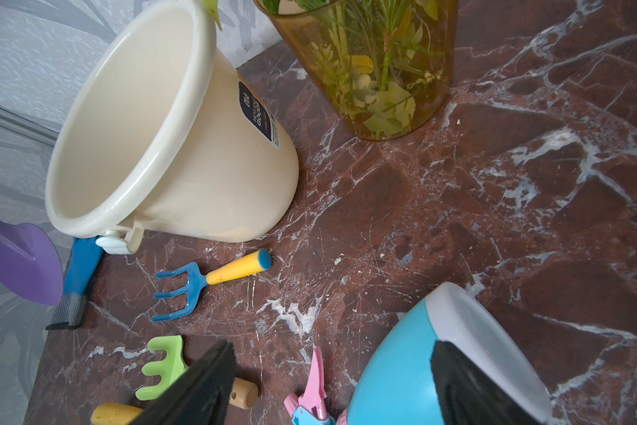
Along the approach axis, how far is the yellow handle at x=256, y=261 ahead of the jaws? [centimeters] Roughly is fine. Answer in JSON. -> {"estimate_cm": 18}
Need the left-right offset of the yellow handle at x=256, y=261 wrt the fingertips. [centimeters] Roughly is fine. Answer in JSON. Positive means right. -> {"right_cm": -10}
